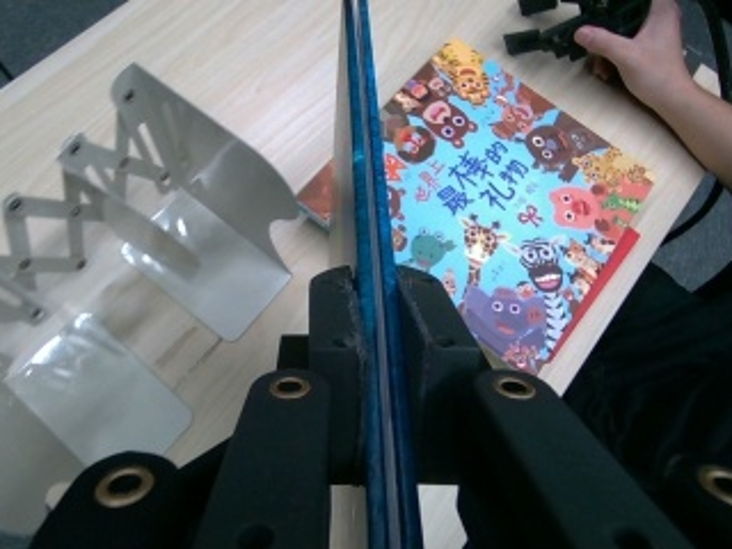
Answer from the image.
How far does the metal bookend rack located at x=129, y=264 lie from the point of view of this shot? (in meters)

0.431 m

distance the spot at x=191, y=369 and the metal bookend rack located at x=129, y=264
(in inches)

4.4 in

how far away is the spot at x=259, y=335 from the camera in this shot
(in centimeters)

43.2 cm

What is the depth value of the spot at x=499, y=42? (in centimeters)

58.8 cm

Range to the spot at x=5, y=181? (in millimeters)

434 mm

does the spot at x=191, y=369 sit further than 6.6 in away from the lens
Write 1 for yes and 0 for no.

1

